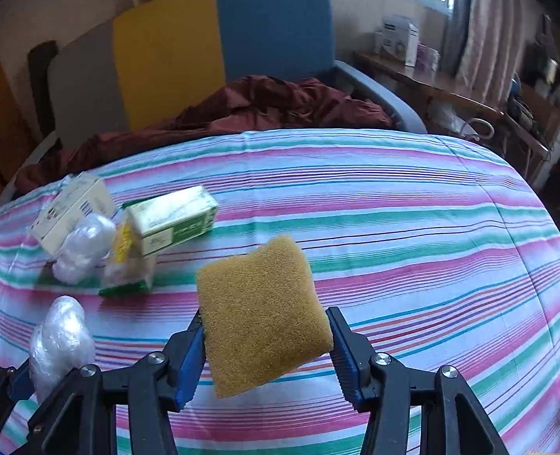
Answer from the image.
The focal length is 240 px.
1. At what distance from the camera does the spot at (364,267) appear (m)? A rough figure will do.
0.18 m
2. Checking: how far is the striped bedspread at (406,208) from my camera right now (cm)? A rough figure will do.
23 cm
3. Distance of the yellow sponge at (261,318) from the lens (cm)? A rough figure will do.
10 cm
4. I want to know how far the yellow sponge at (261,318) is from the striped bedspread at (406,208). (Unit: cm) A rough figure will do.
20 cm
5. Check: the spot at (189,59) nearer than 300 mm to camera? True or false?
false
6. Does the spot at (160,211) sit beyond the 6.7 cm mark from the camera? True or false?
true
